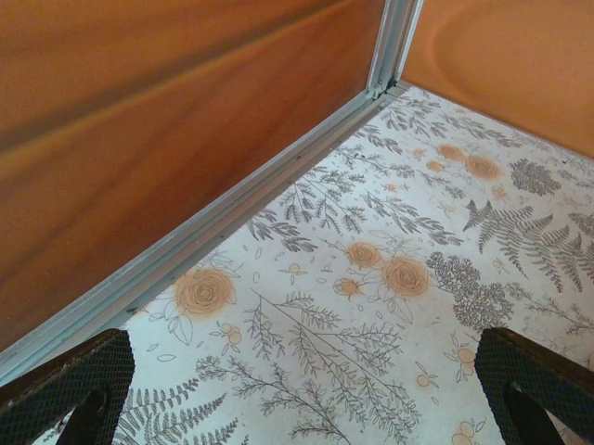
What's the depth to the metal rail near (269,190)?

The depth is 37.8 centimetres.

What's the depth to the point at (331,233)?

The depth is 34.3 centimetres.

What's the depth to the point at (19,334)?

The depth is 28.6 centimetres.

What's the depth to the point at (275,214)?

The depth is 35.3 centimetres.

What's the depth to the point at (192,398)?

The depth is 24.2 centimetres.

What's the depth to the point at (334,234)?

The depth is 34.2 centimetres.

